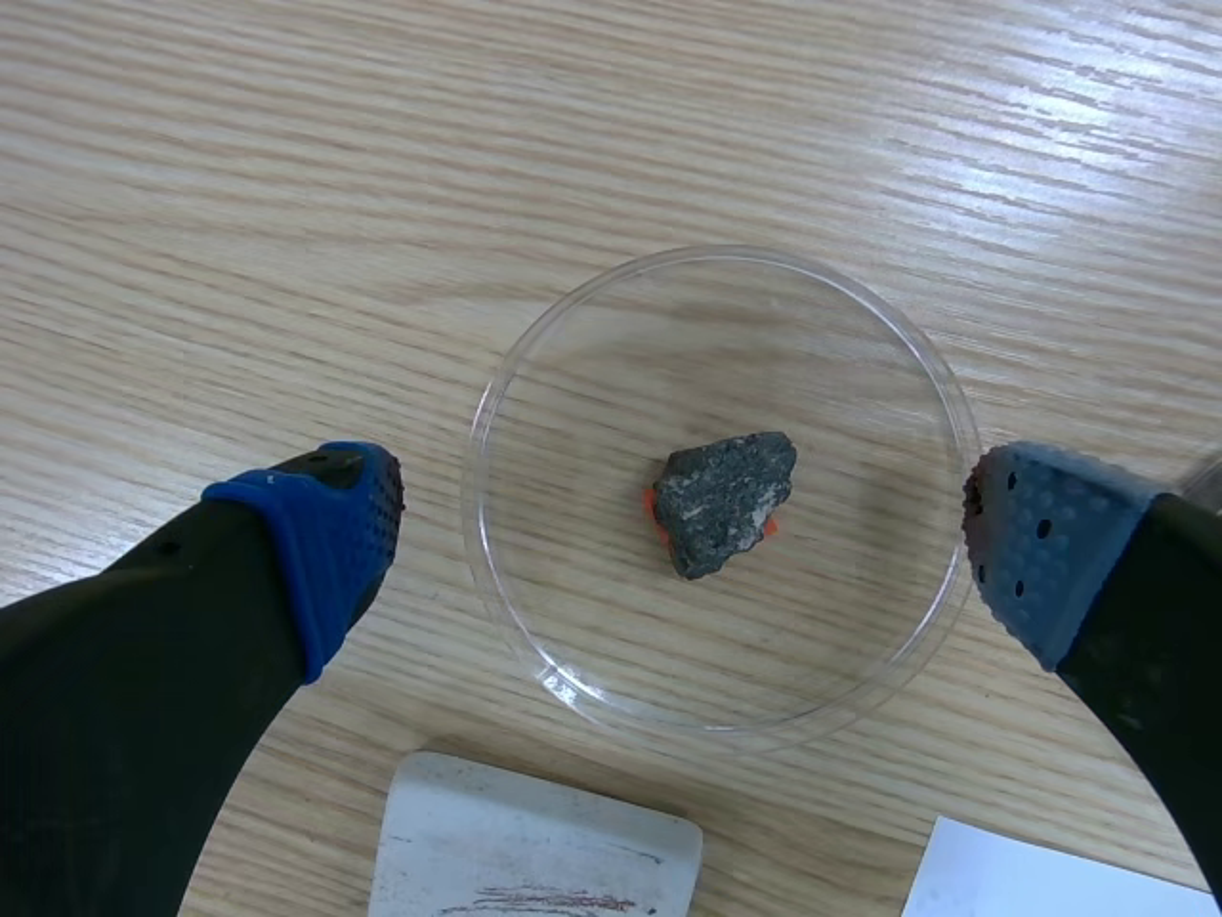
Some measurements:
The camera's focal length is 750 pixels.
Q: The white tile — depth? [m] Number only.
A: 0.146
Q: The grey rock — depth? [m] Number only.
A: 0.131
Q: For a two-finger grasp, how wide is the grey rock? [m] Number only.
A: 0.028
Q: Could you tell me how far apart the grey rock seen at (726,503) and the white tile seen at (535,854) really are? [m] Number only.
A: 0.079
